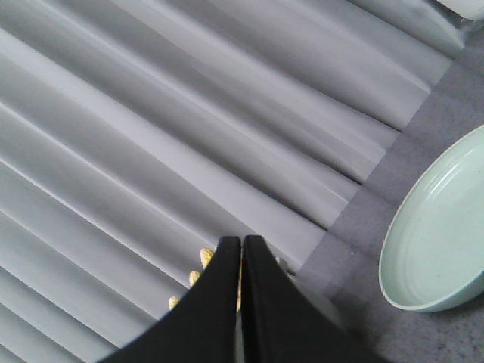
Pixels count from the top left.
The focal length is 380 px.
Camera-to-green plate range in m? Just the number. 0.375
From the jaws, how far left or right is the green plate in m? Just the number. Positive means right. 0.190
